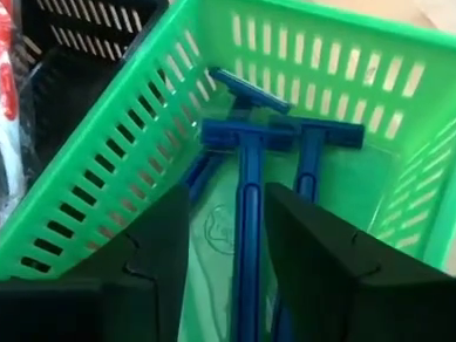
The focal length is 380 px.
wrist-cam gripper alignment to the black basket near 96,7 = Left 61 mm / up 47 mm
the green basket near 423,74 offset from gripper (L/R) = Right 67 mm
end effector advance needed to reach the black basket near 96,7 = 103 mm
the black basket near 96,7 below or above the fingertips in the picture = Above
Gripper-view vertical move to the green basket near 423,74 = Up
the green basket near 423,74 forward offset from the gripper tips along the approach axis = 32 mm
